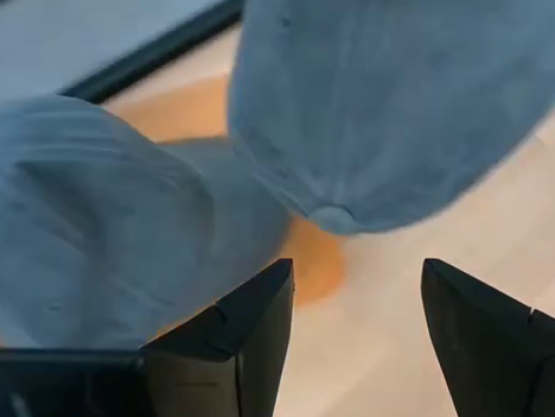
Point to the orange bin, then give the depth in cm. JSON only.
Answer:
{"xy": [314, 260], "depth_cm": 33.0}

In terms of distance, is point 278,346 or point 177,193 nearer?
point 278,346

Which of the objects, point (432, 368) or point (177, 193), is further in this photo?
point (432, 368)

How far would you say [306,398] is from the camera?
30.3 centimetres

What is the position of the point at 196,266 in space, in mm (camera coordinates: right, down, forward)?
(-54, 39, 266)

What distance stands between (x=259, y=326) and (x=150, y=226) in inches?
6.97

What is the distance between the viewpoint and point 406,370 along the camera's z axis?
0.306 metres

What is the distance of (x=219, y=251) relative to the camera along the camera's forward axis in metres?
0.283

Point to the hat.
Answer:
(404, 100)

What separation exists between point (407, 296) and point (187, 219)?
19.5 centimetres

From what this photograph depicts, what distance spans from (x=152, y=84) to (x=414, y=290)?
0.313 metres

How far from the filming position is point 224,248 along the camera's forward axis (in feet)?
0.935

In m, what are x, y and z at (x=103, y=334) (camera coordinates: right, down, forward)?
(-0.100, 0.073, 0.230)

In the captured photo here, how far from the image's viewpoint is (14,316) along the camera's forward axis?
0.199 meters

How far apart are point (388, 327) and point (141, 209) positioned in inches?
8.52

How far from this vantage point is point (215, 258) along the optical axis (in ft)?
0.925

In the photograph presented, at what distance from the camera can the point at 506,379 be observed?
61 mm

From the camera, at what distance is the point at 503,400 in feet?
0.202

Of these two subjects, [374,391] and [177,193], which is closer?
[177,193]
